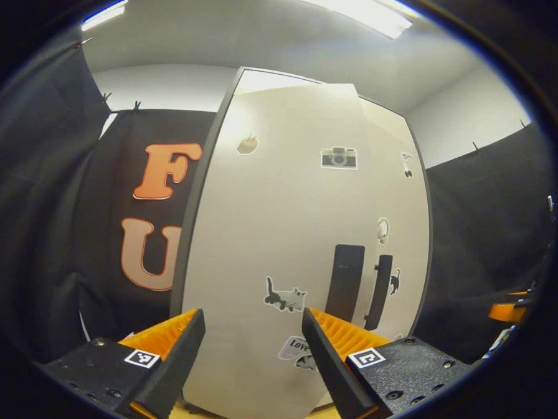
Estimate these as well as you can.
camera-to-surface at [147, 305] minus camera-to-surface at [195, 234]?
32.3 cm.

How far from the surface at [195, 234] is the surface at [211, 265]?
5.3 cm.

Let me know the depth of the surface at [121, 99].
77.0 cm.

